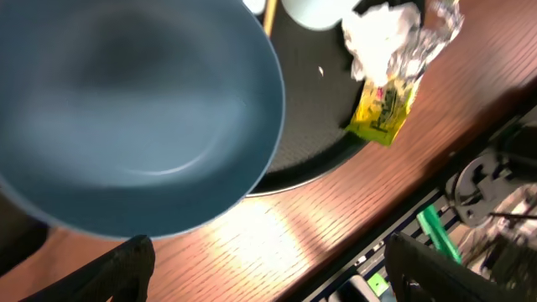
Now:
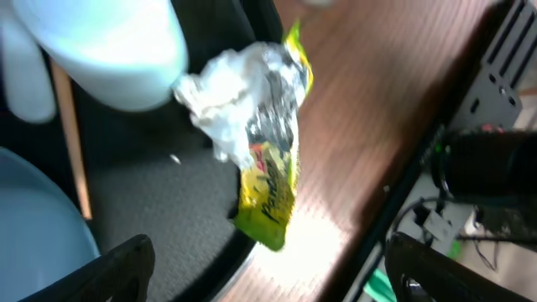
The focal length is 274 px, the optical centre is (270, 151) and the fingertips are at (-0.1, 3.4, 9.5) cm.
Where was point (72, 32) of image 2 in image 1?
out of view
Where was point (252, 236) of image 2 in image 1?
[363, 136]
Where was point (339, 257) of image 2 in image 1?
[402, 189]
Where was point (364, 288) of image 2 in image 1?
[417, 214]
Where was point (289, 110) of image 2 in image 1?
[425, 54]
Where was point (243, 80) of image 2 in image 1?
[395, 26]
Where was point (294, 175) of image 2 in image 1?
[410, 100]
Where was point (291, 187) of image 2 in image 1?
[406, 108]
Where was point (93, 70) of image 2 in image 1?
out of view
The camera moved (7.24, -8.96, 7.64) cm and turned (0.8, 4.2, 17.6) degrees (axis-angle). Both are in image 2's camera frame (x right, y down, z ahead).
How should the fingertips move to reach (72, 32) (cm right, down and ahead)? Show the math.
In image 1: out of view, so can't triangulate
Estimated depth ~ 10.8 cm
Right of the camera = (x - centre x) * depth / focal length = (72 - 270) * 10.8 / 274 = -7.8 cm
Down from the camera = (y - centre y) * depth / focal length = (32 - 151) * 10.8 / 274 = -4.7 cm
Offset = (right, down, depth) - fingertips = (-7.8, -4.7, 10.8) - (-0.1, 3.4, 9.5) = (-7.7, -8.1, 1.3) cm
Between the fingers? no
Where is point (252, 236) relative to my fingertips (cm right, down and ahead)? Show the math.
In image 1: (363, 136)
Lens distortion: small
Without the rotation = (363, 136) rotated by (-0.8, -4.2, -17.6) degrees = (333, 116)
Disparity in y = 116 - 236 = -120 px
Pixels from centre = 116 - 151 = -35 px
Depth = (focal length * move down - pixels from centre * move ahead) / disparity = (274 * (-8.96) - (-35) * 7.64) / (-120) = (-2455.04 - (-267.4)) / (-120) = -2187.64 / (-120) = 18.2 cm
Right of the camera = (x - centre x) * depth / focal length = (252 - 270) * 18.2 / 274 = -1.2 cm
Down from the camera = (y - centre y) * depth / focal length = (236 - 151) * 18.2 / 274 = 5.6 cm
Offset = (right, down, depth) - fingertips = (-1.2, 5.6, 18.2) - (-0.1, 3.4, 9.5) = (-1.1, 2.2, 8.7) cm
Between the fingers? no
